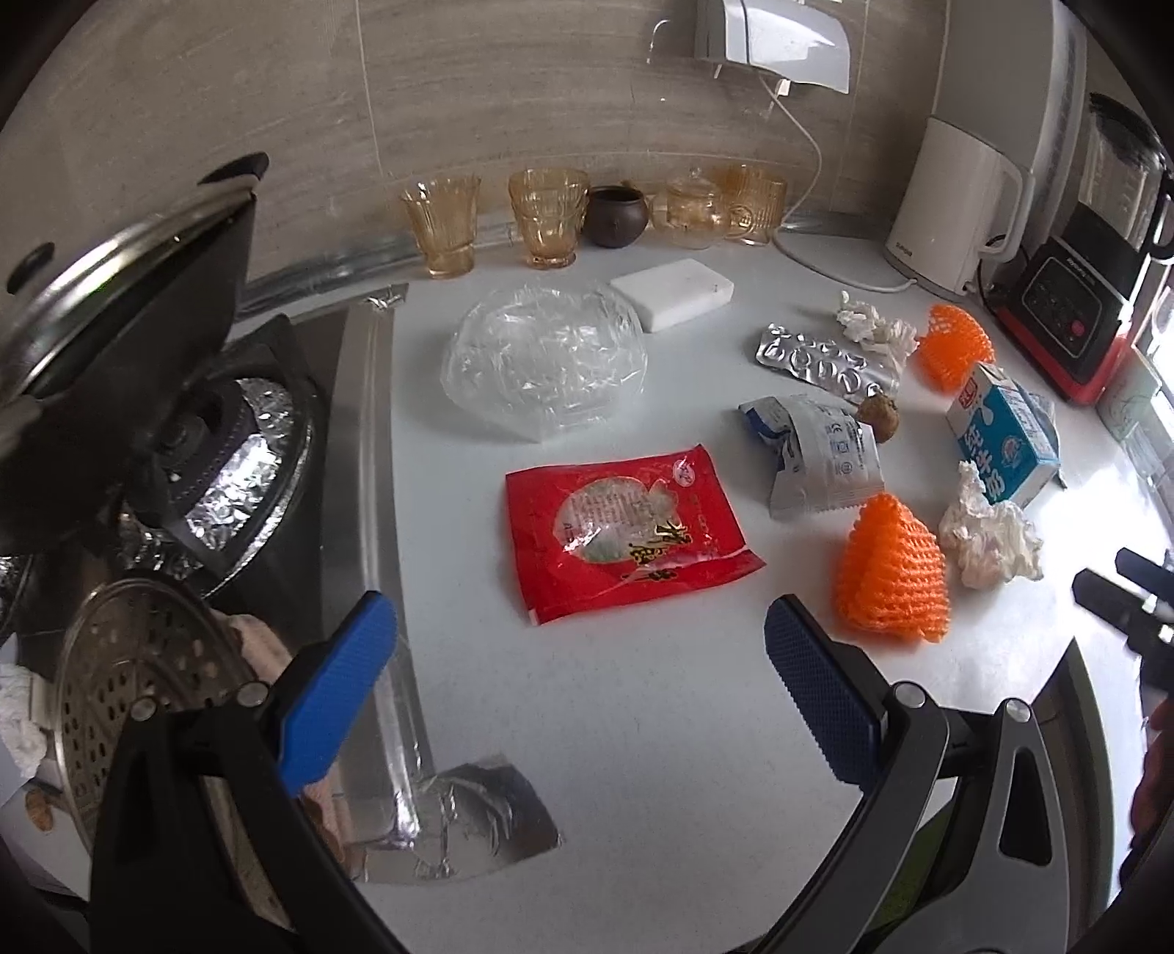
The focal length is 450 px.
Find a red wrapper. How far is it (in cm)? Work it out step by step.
Location: (650, 528)
Endpoints: (515, 550), (729, 505)
Size in pixels = √((729 − 515)² + (550 − 505)²) = 219 px
Actual size ≈ 11.5 cm
Depth = focal length × actual size / size in pixels = 450 × 11.5 / 219 = 23.6 cm
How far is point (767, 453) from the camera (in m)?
0.262
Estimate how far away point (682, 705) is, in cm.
17.6
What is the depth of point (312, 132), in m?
0.273
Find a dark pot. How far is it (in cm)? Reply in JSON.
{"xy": [617, 210], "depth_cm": 38.6}
